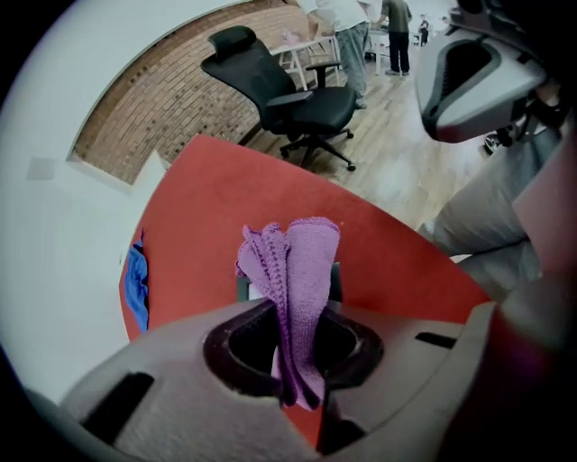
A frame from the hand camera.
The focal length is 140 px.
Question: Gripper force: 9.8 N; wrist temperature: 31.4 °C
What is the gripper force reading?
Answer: 9.8 N

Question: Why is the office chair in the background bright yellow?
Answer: The office chair isn't yellow; it's black.

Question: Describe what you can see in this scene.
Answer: A gripper is holding a purple cloth over a red surface, with a crumpled blue item near the surface's left edge. Beyond it are a black office chair on a wood-look floor, a brick wall section and a white table. A few people are partly visible in the background, and part of a robot or machine shows on the right.

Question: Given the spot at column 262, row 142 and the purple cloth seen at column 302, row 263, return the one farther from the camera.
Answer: spot at column 262, row 142

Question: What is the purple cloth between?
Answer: The purple cloth is between the jaws of the gripper.

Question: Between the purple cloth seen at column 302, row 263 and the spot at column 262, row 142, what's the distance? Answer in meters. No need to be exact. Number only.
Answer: 1.76

